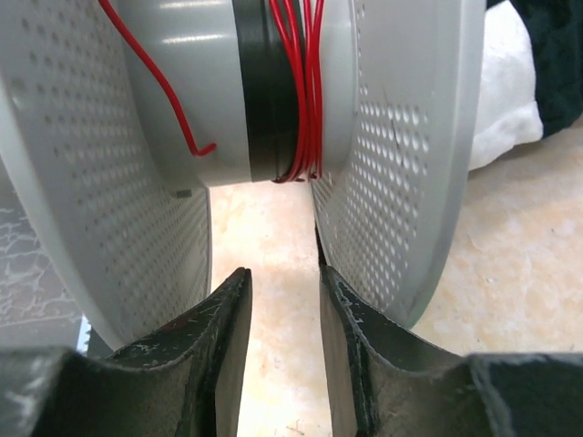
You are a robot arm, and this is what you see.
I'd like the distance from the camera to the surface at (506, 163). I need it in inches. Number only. 19.2
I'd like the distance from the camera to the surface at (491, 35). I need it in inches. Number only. 14.1
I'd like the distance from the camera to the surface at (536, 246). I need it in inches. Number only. 16.7
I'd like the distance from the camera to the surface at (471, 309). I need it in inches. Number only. 15.6
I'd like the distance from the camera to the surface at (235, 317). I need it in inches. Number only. 4.3
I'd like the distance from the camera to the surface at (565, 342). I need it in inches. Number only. 14.5
